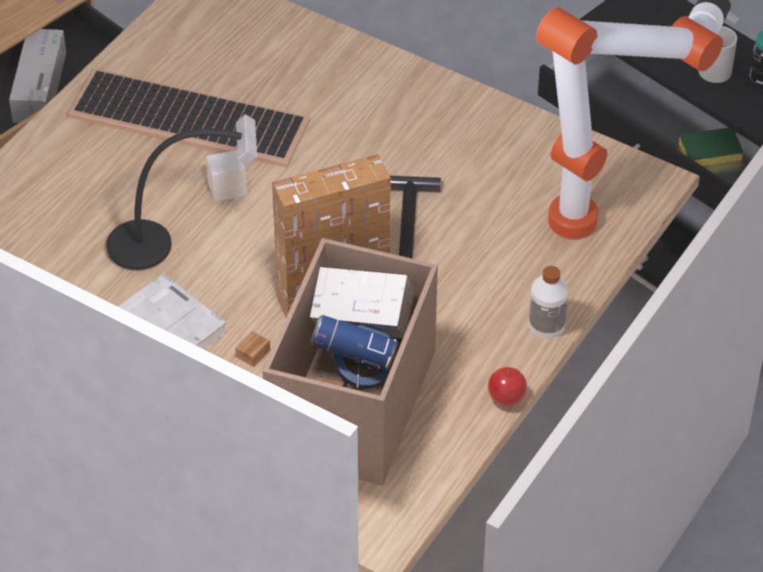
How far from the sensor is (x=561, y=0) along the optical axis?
5.55 meters

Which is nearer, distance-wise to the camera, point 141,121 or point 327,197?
point 327,197

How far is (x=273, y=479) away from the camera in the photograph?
335.9 centimetres

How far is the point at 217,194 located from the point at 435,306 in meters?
0.54

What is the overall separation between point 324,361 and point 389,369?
0.698 feet

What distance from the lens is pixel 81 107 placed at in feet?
14.23

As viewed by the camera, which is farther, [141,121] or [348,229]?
[141,121]

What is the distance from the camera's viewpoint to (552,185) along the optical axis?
13.873ft

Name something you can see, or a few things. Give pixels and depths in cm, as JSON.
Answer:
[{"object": "can", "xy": [354, 342], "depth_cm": 371.4}]

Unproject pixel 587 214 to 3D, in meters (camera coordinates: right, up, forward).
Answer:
(0.368, 0.127, 4.132)

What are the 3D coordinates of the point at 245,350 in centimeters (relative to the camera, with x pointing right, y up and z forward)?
(-23.0, -11.0, 393.0)

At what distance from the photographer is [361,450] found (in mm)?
3724

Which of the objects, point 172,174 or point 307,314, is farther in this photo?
point 172,174

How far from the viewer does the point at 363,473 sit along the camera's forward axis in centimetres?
376.6

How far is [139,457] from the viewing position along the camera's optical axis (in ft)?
11.61

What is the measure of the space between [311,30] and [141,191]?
0.66 m

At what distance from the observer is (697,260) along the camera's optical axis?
373.4 cm

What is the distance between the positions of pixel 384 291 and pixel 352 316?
0.215 ft
